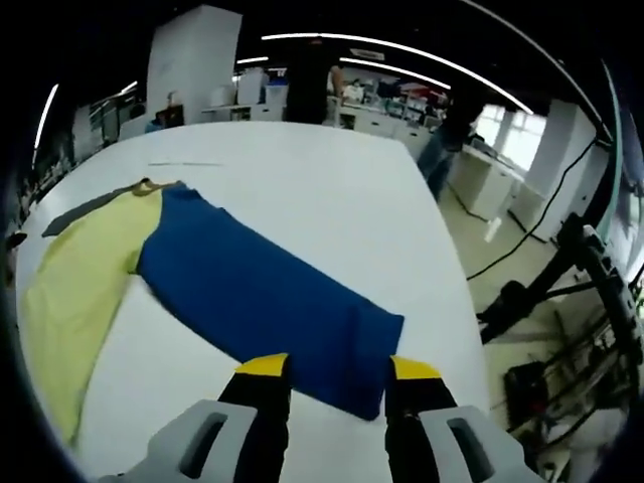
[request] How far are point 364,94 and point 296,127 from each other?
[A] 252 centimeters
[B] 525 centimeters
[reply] [B]
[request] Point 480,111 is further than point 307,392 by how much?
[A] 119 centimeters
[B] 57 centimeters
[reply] [A]
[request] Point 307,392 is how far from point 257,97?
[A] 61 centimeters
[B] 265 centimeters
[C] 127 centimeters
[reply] [B]
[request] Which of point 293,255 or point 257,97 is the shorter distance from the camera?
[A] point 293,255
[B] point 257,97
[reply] [A]
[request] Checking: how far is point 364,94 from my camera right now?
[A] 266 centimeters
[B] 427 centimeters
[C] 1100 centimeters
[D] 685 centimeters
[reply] [B]
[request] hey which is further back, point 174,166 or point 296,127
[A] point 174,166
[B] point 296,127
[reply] [B]
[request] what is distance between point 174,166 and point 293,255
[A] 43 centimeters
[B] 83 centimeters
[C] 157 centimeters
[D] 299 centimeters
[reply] [A]
